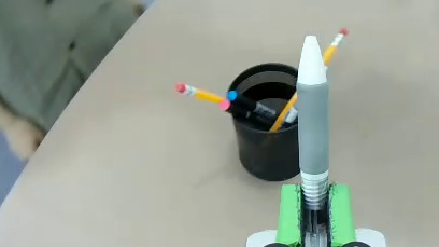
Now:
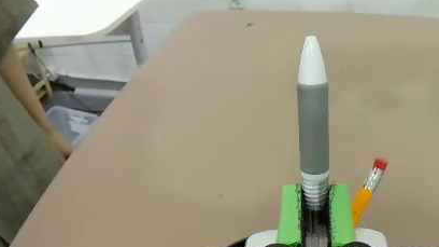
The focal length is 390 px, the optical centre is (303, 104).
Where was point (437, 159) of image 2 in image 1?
[418, 51]
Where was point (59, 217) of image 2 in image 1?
[136, 48]
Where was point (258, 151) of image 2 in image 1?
[289, 19]
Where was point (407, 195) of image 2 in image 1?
[386, 70]
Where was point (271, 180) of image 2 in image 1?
[293, 40]
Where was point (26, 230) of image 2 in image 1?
[109, 56]
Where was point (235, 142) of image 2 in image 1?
[273, 10]
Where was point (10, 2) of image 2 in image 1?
out of view
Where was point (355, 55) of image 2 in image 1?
out of view
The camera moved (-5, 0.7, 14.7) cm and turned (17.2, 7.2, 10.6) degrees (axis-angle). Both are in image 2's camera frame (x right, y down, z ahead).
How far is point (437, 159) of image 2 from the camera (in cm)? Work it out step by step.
In image 1: (418, 51)
Lens distortion: too large to triangulate
Depth ≈ 39.4 cm
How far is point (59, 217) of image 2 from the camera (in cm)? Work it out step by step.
In image 1: (136, 48)
Lens distortion: too large to triangulate
Depth ≈ 32.9 cm
